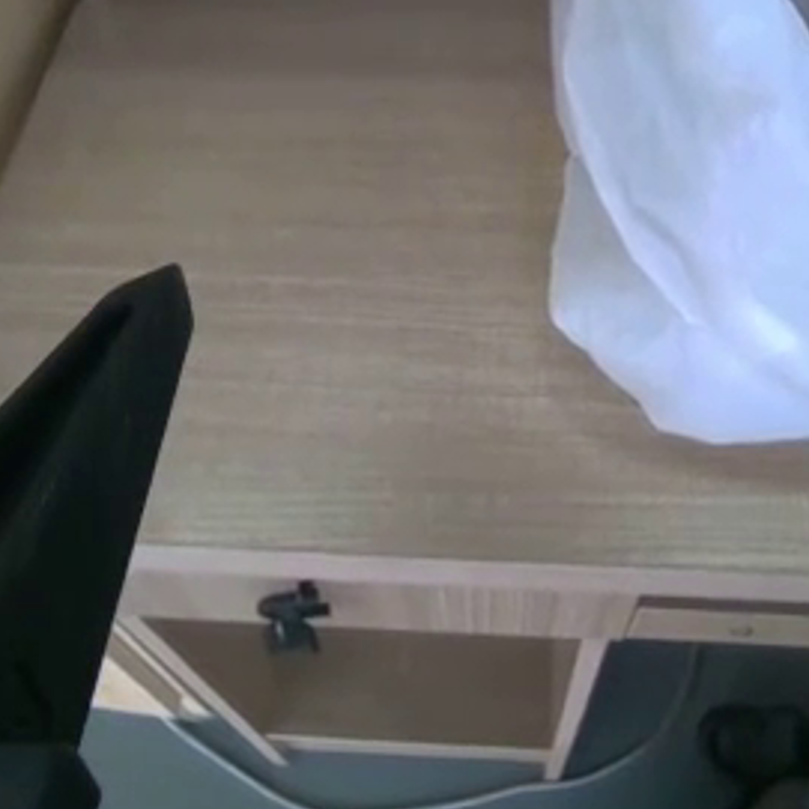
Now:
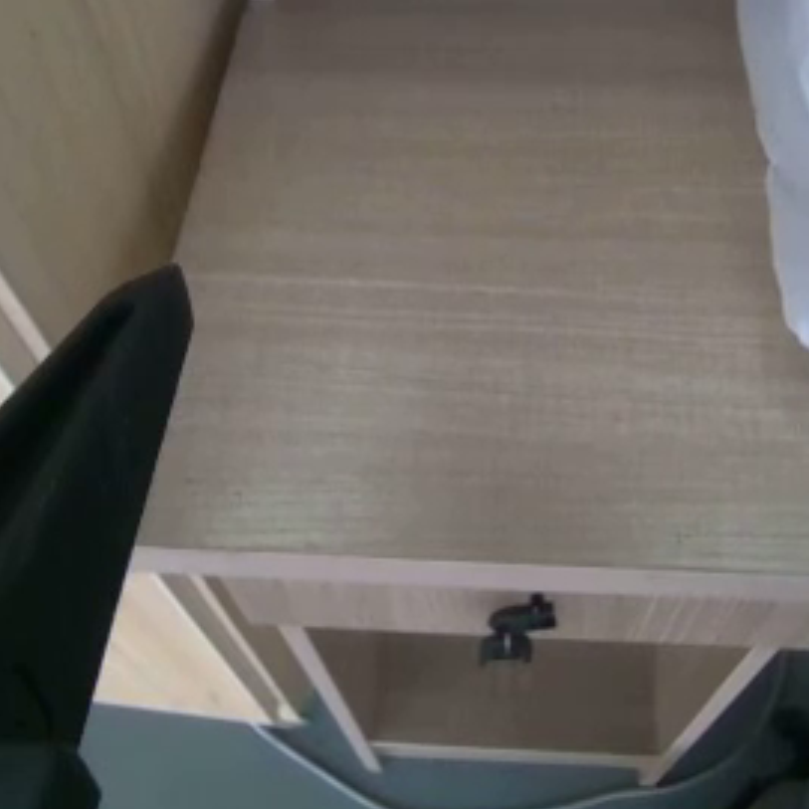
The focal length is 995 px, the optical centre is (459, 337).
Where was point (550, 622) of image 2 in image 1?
[322, 609]
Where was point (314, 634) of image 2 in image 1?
[153, 624]
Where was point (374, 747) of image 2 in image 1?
[272, 740]
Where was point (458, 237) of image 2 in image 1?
[252, 228]
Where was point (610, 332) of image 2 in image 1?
[388, 322]
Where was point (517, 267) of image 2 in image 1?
[306, 257]
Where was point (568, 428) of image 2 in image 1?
[332, 416]
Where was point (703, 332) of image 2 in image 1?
[480, 322]
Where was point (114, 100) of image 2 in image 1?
out of view
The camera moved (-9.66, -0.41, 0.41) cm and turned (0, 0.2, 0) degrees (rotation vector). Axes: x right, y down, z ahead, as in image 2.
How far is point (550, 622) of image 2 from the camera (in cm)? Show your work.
In image 1: (322, 609)
Lens distortion: small
Corrected for the turn = (322, 609) rotated by (0, -0.2, 0) degrees = (318, 609)
Disparity in x = 318 − 550 = -232 px
Pixels from centre = 318 − 459 = -141 px
Depth = (focal length × move right − pixels from centre × move ahead) ÷ disparity = (995 × (-9.66) − (-141) × 0.41) ÷ (-232) = (-9611.7 − (-57.81)) ÷ (-232) = -9553.89 ÷ (-232) = 41.2 cm
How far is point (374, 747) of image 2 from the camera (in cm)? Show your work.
In image 1: (272, 740)
Lens distortion: small
Corrected for the turn = (272, 740) rotated by (0, -0.2, 0) degrees = (268, 740)
Disparity in x = 268 − 374 = -106 px
Pixels from centre = 268 − 459 = -191 px
Depth = (focal length × move right − pixels from centre × move ahead) ÷ disparity = (995 × (-9.66) − (-191) × 0.41) ÷ (-106) = (-9611.7 − (-78.31)) ÷ (-106) = -9533.39 ÷ (-106) = 89.9 cm
